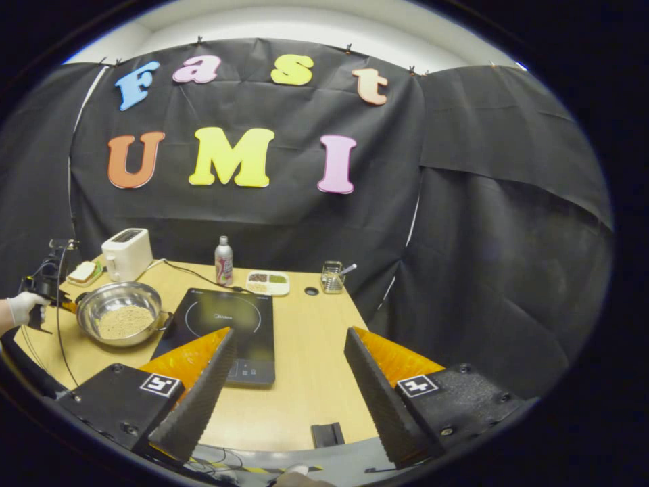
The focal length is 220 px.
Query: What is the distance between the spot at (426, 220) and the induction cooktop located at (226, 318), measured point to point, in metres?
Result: Straight line: 0.929 m.
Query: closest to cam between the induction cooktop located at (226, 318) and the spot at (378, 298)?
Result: Going with the induction cooktop located at (226, 318).
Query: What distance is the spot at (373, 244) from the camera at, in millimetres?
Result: The depth is 1040 mm.
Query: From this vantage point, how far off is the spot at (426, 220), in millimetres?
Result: Its depth is about 938 mm.
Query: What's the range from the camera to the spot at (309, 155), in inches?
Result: Depth: 33.2 in.
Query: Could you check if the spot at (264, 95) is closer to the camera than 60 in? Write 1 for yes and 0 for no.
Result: 1
